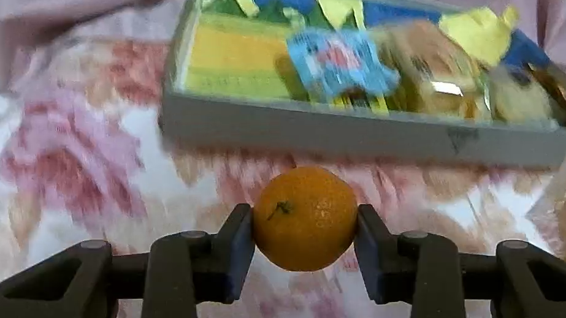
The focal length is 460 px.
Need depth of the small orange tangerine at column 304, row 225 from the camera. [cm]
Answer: 13.5cm
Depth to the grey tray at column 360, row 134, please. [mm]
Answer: 268mm
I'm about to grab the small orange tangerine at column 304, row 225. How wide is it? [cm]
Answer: 3.3cm
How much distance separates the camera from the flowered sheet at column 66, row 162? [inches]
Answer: 10.2in
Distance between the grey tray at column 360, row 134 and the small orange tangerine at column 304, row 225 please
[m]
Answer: 0.139m
